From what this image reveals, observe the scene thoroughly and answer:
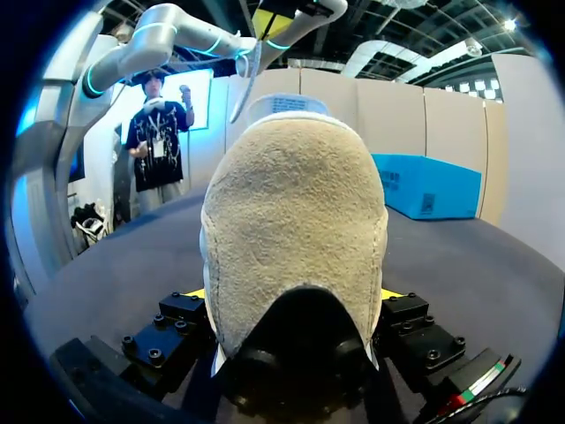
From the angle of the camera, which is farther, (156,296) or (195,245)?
(195,245)

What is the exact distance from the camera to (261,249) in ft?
0.205

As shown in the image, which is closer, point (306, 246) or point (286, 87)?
point (306, 246)

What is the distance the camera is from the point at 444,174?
319 mm

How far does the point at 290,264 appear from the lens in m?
0.061

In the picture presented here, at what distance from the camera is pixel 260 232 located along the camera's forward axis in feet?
0.207

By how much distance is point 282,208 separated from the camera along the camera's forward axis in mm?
64

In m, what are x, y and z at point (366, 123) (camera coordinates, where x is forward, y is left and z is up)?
(1.710, -0.774, 1.013)

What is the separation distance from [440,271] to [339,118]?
1.915 metres

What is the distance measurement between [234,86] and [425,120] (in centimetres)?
218.5

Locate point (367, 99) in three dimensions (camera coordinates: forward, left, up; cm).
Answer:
(162.4, -79.8, 129.3)

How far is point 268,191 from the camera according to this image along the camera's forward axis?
65mm

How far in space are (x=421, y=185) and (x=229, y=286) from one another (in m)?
0.408

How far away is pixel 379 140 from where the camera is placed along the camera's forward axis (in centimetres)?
172.5

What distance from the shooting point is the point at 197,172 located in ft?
5.377

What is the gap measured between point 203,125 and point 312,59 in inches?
138.86

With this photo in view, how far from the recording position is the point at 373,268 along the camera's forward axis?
0.219 feet

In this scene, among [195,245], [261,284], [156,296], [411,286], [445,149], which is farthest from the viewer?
[445,149]

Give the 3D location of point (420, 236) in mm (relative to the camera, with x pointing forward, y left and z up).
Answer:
(270, -219, -33)

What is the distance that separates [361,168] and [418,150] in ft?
7.203

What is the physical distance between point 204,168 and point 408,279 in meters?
1.944

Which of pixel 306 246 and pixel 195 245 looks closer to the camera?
pixel 306 246

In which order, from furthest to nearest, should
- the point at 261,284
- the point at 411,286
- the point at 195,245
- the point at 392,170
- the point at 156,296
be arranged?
the point at 392,170 > the point at 195,245 > the point at 411,286 > the point at 156,296 > the point at 261,284
